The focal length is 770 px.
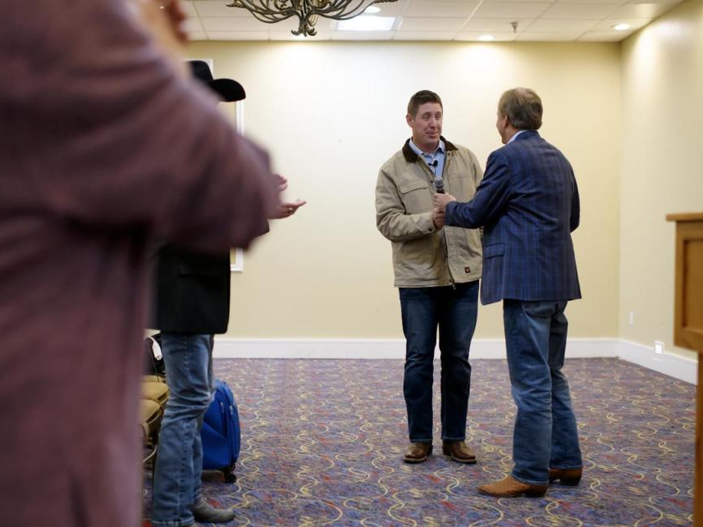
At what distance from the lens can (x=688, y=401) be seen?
5.49 meters

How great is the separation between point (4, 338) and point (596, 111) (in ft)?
25.8

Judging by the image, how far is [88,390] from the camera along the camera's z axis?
0.68 meters

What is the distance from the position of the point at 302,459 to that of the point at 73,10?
11.4 feet

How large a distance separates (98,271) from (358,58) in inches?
288

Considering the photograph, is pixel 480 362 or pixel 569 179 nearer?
pixel 569 179

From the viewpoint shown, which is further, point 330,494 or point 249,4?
point 249,4

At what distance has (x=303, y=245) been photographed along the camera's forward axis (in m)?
7.73

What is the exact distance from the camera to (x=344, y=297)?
776 centimetres

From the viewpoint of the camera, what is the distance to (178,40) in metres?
0.80

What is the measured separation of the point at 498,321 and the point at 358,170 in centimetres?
206

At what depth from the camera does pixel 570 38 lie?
772 centimetres

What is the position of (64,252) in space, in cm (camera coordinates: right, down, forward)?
(-25, -1, 66)

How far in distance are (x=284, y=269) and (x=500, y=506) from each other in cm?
486

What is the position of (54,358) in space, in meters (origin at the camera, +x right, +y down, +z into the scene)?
(-0.26, 0.08, 0.66)

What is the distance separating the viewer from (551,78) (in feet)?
25.6

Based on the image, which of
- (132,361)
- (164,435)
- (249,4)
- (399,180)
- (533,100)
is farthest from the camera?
(249,4)

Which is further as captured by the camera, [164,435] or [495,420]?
[495,420]

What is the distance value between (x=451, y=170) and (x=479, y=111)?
403 centimetres

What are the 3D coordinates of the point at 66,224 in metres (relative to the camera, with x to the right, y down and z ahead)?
(-0.25, -0.03, 0.66)

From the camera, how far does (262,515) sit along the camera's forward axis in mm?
3033

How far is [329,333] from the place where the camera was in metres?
7.76

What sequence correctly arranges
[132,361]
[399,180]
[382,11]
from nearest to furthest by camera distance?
1. [132,361]
2. [399,180]
3. [382,11]
